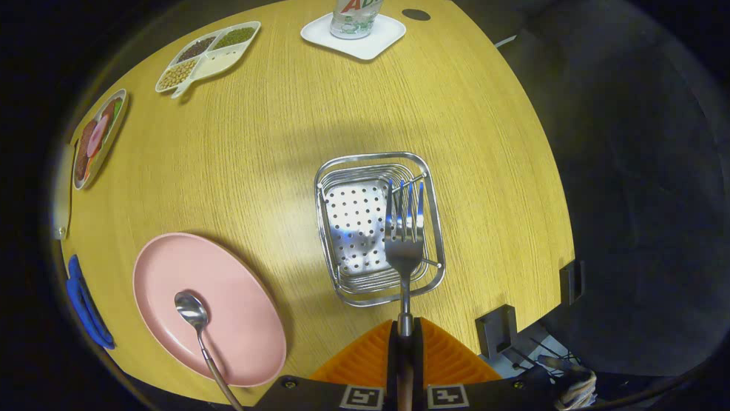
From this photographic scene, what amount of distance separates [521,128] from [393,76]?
218 millimetres

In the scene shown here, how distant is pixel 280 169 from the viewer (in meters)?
0.25

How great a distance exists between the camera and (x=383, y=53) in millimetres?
292

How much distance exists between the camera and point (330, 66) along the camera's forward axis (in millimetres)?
276

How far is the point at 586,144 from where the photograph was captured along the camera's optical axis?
1.279 ft

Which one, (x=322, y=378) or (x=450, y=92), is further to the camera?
(x=450, y=92)

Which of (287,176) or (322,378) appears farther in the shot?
(287,176)

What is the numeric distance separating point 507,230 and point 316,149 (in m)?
0.27

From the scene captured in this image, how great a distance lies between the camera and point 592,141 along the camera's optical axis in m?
0.37

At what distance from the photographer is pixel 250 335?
0.21 meters

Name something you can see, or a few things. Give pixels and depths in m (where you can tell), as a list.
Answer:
- wooden table (285, 122): 0.256 m
- wire cutlery holder (345, 277)
- fork (404, 244)
- divided tray (209, 55)
- pink plate (241, 322): 0.209 m
- white square coaster (385, 35)

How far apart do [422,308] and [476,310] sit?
0.08 meters

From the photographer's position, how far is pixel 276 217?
241 millimetres

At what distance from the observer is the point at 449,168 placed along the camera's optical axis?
0.911 feet

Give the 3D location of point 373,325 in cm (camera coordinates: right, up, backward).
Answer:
(0.4, -15.1, -23.8)

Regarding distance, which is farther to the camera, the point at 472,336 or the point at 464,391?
the point at 472,336

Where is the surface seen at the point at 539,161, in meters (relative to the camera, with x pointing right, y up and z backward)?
(0.271, 0.089, -0.308)

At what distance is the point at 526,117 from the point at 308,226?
38.8cm
